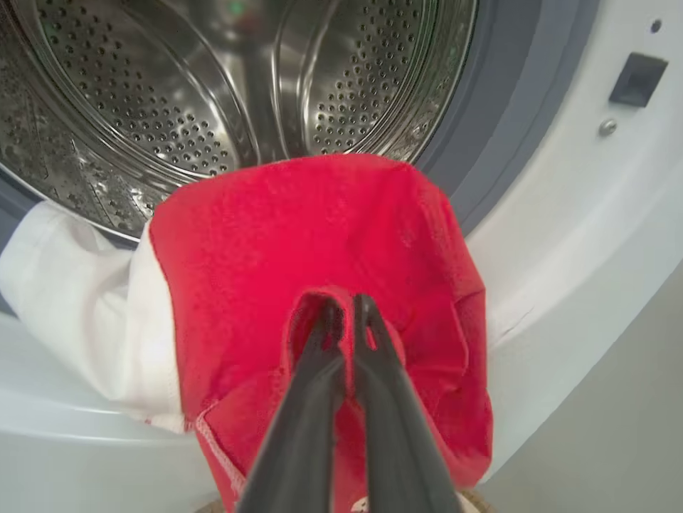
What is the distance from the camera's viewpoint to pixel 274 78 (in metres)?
0.47

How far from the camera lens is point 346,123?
0.49m

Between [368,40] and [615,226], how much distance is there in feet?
1.29

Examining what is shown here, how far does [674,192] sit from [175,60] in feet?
1.67

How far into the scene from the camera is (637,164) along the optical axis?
0.17m

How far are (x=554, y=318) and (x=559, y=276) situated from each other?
30 mm

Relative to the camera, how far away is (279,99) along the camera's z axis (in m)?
0.48

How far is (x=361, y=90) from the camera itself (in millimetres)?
477

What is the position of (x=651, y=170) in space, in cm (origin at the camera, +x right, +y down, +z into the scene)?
(15.9, -4.4, 16.8)

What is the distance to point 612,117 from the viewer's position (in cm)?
17.3

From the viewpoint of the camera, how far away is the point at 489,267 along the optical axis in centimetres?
22.3

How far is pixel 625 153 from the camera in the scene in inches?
6.89

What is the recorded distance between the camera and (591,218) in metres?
0.19

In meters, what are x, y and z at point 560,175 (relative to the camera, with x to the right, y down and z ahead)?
(0.126, -0.047, 0.194)

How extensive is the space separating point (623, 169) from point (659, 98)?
36mm

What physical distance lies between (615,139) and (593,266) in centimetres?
7.0

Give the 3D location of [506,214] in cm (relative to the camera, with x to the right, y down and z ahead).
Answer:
(10.4, -2.7, 21.5)
